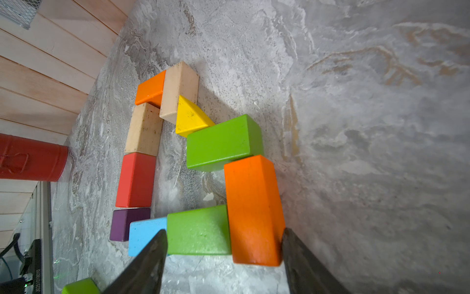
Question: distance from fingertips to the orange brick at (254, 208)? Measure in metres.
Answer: About 0.023 m

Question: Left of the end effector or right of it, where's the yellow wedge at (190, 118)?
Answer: Left

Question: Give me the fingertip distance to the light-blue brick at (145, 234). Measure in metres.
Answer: About 0.097 m

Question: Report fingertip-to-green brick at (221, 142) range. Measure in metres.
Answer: About 0.061 m

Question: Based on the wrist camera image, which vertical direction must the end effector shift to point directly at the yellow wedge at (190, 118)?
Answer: Up

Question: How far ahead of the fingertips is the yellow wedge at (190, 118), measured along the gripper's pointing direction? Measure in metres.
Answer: About 0.085 m

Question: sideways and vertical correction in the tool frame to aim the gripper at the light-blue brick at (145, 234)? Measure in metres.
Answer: Left by 0.075 m and down by 0.049 m

